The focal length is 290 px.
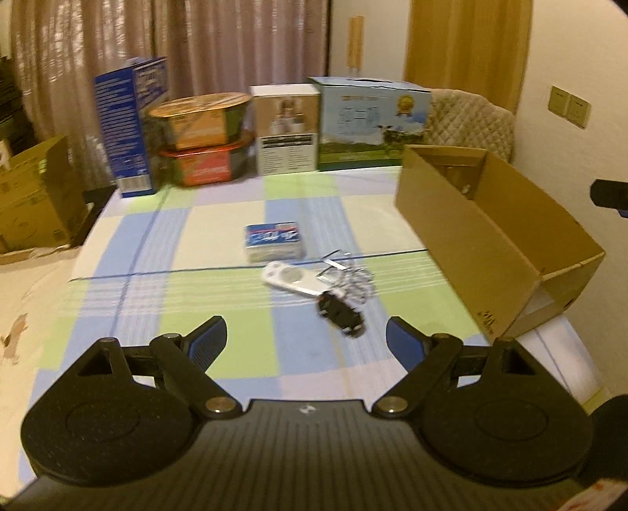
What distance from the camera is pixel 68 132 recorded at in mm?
1167

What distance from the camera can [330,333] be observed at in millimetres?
336

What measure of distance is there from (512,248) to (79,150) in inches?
76.47

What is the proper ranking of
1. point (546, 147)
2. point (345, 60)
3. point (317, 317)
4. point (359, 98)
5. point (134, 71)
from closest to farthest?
point (317, 317) < point (134, 71) < point (359, 98) < point (546, 147) < point (345, 60)

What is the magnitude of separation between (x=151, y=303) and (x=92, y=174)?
158.8 cm

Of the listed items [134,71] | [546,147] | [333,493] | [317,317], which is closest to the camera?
[333,493]

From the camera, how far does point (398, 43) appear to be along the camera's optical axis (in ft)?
2.154

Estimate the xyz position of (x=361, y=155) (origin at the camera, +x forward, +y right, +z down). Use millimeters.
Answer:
(638, 125, -213)

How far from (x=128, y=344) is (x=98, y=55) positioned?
1.573 meters

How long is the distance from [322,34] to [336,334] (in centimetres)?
144.7

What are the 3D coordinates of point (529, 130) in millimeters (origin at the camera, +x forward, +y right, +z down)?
(743, 780, -413)

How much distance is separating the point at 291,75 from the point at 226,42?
1.265 ft

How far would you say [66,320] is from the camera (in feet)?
1.012

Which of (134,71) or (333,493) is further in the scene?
(134,71)

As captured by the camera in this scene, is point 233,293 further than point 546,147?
No

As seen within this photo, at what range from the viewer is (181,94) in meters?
1.220

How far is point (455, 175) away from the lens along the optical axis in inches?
20.33

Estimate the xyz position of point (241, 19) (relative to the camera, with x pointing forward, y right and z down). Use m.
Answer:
(1.066, -0.317, -1.108)

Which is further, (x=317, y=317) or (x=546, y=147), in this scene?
(x=546, y=147)

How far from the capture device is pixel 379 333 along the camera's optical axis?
33.5 centimetres

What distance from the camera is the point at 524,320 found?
0.275m

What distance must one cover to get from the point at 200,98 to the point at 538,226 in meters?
0.700

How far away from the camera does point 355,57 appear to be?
93.1 centimetres
